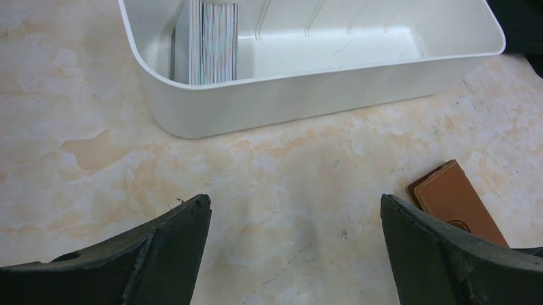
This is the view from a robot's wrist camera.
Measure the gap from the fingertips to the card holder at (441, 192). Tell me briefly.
My estimate: 19.4 centimeters.
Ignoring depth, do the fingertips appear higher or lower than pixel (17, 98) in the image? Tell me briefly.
The fingertips are lower in the image.
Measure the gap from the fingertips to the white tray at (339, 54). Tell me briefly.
My estimate: 21.8 centimeters.
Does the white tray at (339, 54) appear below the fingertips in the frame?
No.
